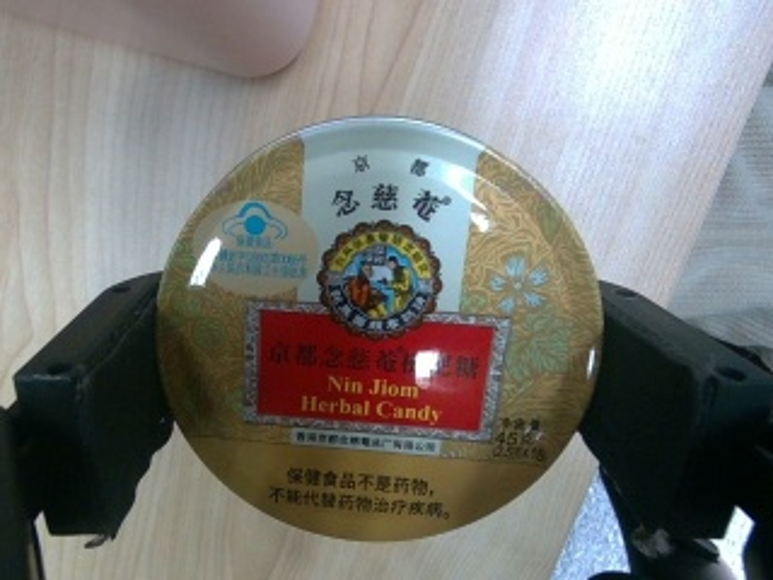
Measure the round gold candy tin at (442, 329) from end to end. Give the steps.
True size ~ 6.9 cm
Edges: (158, 329), (600, 329)
Size in pixels = 600 - 158 = 442 px
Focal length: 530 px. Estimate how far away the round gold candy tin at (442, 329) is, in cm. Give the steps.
Depth = focal length * true size / size in pixels = 530 * 6.9 / 442 = 8.3 cm
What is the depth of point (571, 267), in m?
0.08
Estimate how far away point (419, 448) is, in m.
0.08
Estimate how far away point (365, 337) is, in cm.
8.0
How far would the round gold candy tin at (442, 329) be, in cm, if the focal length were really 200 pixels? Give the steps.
Depth = focal length * true size / size in pixels = 200 * 6.9 / 442 = 3.1 cm
